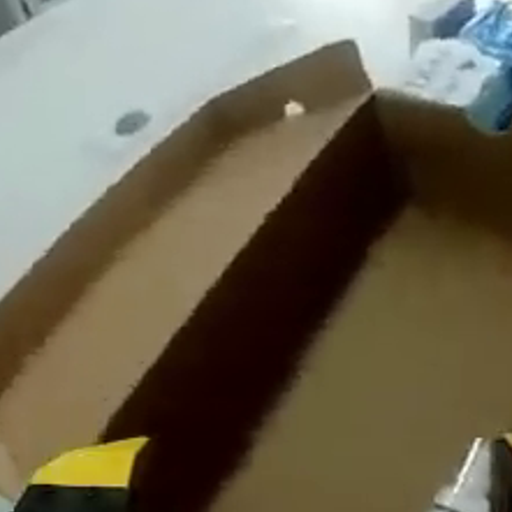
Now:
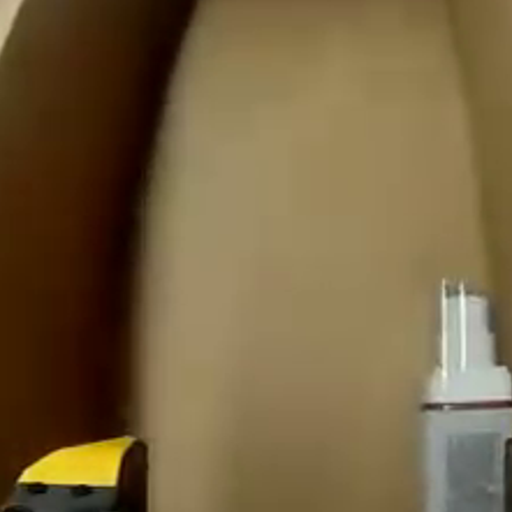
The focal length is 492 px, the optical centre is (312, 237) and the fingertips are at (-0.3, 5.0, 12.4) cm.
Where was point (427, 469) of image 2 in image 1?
out of view
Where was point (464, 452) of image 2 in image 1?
out of view
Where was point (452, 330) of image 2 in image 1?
[470, 468]
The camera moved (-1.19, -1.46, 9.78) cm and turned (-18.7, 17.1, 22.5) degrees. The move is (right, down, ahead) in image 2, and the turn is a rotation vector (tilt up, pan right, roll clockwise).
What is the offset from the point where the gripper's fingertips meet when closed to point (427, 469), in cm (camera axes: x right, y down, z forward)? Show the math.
Same point in image 1: out of view, so can't triangulate
Depth ≈ 13.2 cm
Right of the camera ≈ 3.4 cm
Down from the camera ≈ 6.9 cm
Offset = (right, down, depth) - fingertips = (3.4, 6.9, 13.2) - (-0.3, 5.0, 12.4) = (3.7, 1.9, 0.8) cm
Between the fingers? no
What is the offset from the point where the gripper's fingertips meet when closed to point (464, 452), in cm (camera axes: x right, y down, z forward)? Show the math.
Same point in image 1: out of view, so can't triangulate
Depth ≈ 12.9 cm
Right of the camera ≈ 4.4 cm
Down from the camera ≈ 6.3 cm
Offset = (right, down, depth) - fingertips = (4.4, 6.3, 12.9) - (-0.3, 5.0, 12.4) = (4.7, 1.3, 0.5) cm
Between the fingers? maybe
